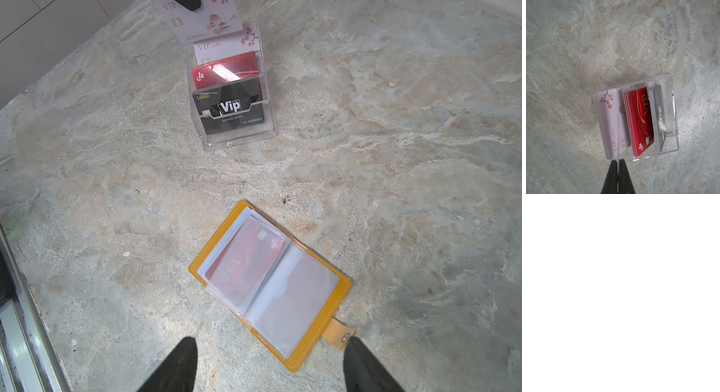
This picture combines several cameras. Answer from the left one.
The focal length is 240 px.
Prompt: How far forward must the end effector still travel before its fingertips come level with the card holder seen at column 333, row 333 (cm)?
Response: 11 centimetres

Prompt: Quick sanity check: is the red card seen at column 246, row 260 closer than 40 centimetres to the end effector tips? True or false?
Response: true

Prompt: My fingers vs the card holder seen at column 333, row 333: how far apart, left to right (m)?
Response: 0.07 metres to the right

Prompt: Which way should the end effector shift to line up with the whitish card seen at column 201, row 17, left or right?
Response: left

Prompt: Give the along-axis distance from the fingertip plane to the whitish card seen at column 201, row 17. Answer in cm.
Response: 28 centimetres

